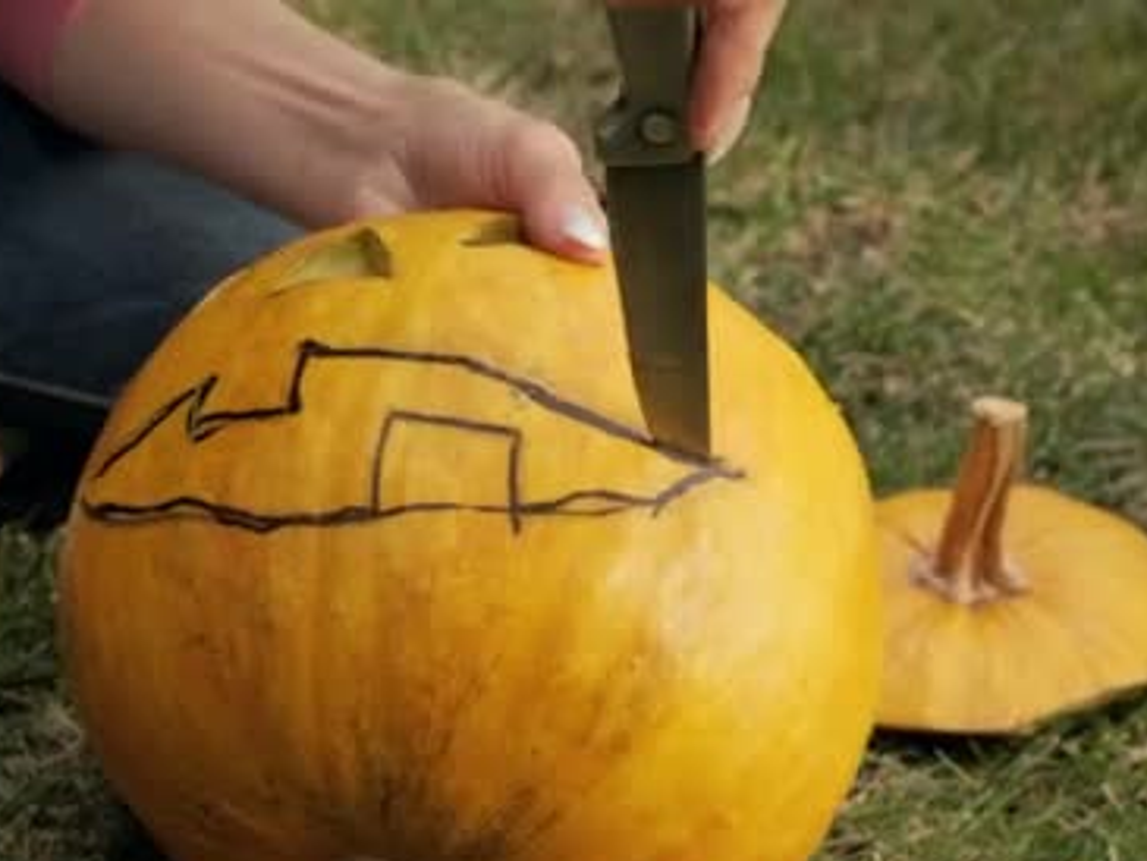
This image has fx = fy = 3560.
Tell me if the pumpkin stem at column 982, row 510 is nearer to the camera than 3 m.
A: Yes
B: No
A
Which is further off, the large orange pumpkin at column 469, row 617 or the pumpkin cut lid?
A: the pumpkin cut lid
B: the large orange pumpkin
A
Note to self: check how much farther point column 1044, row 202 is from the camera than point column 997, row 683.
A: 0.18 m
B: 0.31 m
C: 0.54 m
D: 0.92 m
C
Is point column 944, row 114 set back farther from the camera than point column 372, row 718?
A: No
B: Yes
B
